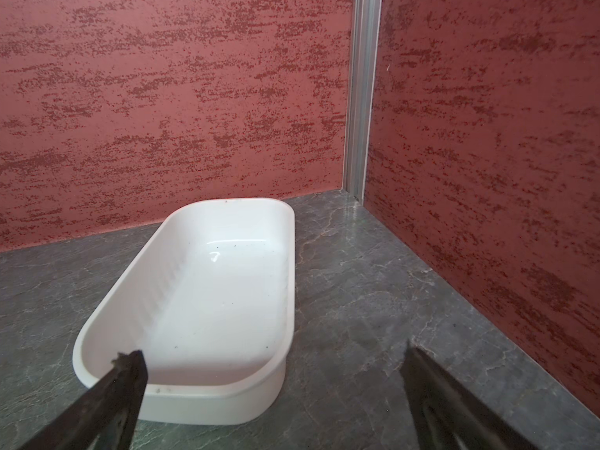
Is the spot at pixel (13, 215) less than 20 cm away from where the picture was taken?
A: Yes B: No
B
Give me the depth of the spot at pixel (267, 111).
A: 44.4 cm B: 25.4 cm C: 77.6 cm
A
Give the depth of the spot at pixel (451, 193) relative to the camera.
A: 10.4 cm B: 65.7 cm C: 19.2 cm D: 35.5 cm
D
